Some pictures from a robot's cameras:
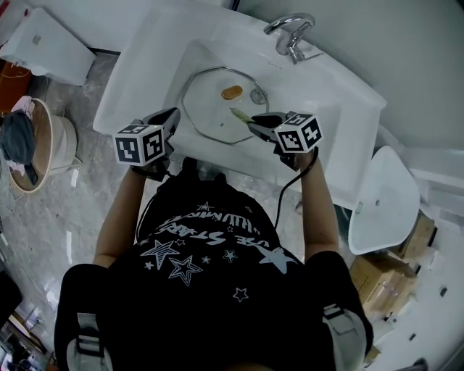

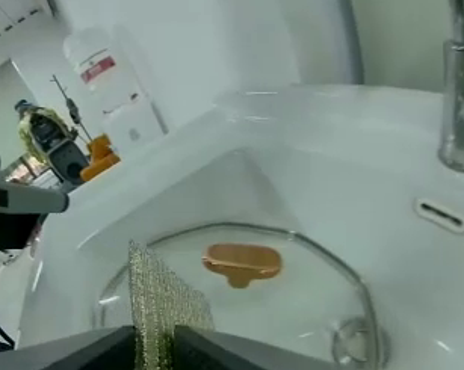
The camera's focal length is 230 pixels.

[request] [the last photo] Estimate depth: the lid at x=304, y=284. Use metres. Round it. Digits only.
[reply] 0.30
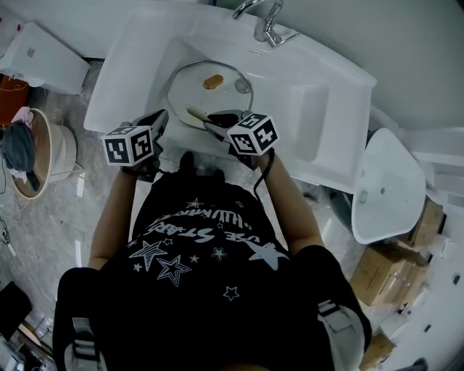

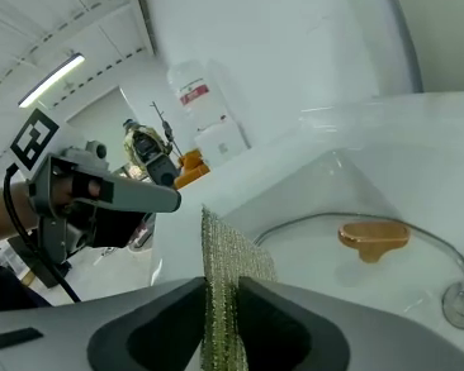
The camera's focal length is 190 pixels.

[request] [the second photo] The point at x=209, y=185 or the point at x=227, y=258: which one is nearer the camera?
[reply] point at x=227, y=258
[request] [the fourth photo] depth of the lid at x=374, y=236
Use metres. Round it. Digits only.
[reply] 0.17
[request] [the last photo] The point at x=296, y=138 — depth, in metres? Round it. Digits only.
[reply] 0.52
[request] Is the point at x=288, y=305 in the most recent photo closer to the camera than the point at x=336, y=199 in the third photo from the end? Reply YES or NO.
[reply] YES
